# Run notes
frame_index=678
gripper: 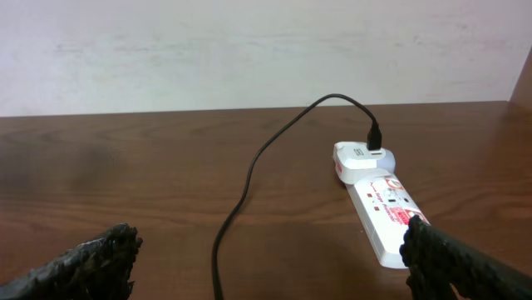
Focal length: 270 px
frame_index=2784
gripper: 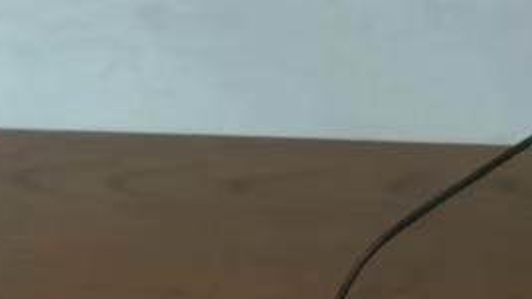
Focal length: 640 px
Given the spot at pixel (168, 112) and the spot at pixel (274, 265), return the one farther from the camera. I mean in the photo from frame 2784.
spot at pixel (168, 112)

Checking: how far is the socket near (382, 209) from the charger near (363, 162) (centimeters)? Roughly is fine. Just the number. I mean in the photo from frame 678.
6

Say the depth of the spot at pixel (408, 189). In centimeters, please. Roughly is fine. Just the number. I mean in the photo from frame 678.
36

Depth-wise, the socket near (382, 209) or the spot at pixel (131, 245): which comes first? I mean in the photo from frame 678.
spot at pixel (131, 245)

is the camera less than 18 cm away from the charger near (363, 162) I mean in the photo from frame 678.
No

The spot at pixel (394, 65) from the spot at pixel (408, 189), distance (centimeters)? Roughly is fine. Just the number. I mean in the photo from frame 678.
32

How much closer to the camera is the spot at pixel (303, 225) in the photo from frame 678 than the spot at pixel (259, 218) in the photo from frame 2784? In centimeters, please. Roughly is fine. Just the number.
18

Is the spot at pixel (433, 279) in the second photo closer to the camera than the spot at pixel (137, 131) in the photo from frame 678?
Yes

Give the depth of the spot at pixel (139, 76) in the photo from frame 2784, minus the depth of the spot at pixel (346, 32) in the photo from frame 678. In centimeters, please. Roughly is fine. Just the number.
10

